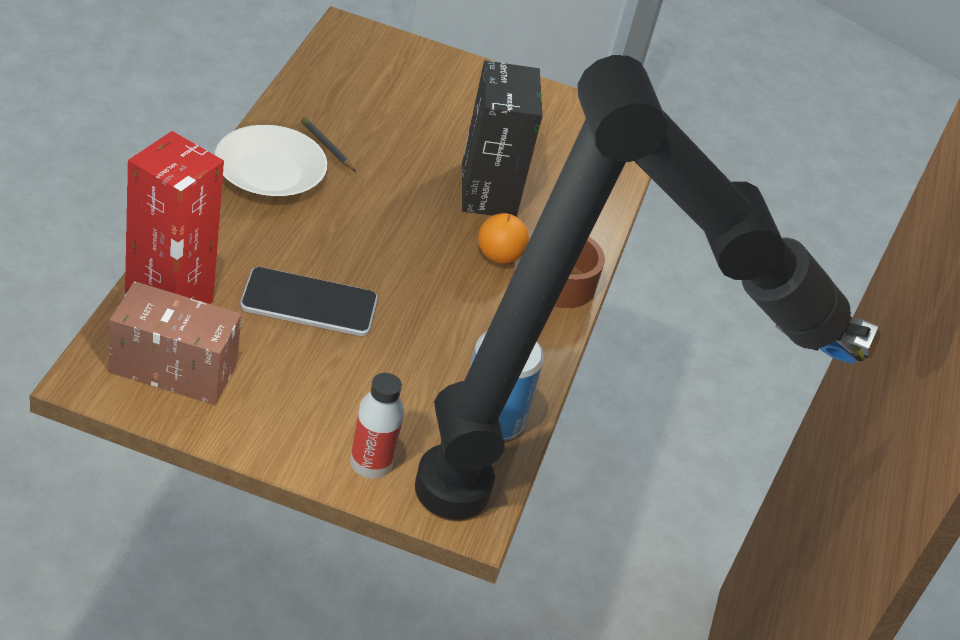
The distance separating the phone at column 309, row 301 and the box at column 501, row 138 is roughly 0.31 metres.
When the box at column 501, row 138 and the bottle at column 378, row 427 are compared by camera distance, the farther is the box.
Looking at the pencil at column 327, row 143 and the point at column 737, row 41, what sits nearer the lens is the pencil at column 327, row 143.
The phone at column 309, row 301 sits 1.75 metres from the camera.
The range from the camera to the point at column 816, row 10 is 4.32 metres.
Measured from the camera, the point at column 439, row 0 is 3.65 metres away.
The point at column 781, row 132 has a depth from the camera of 3.85 metres.
